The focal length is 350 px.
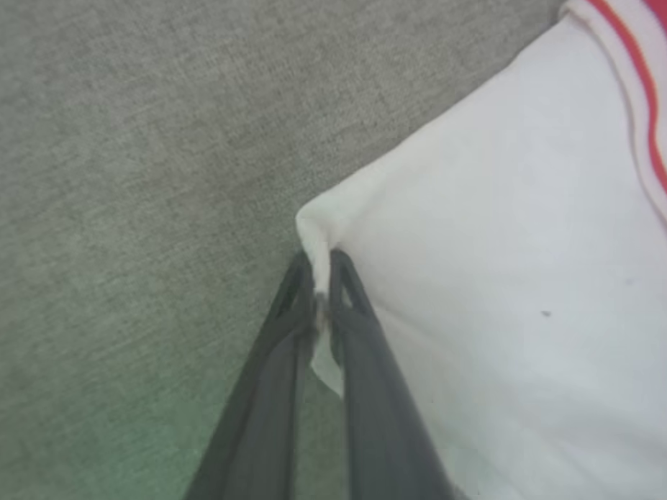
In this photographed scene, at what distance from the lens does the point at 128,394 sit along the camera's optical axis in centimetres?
9.0

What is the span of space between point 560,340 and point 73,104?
0.484 feet

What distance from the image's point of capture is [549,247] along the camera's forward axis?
3.96 inches

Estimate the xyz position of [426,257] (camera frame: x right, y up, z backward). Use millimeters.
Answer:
(26, -2, -97)

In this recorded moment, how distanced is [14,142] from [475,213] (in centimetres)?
12.4

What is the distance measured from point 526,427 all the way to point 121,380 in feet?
0.364

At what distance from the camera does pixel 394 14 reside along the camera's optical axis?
9.3cm

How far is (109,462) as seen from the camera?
90mm

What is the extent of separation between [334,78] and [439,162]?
0.037m

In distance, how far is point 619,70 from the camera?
9.9 cm

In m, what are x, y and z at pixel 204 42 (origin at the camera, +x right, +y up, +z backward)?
(-0.034, 0.055, -0.090)

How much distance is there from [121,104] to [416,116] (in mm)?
77

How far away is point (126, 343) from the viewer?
89 mm

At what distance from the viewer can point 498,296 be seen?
99 millimetres

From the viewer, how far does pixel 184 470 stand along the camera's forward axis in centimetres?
9.2

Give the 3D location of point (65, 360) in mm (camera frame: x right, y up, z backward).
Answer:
(-68, -28, -88)

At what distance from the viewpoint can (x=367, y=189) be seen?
9.5cm

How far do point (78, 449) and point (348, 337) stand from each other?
7.7 centimetres
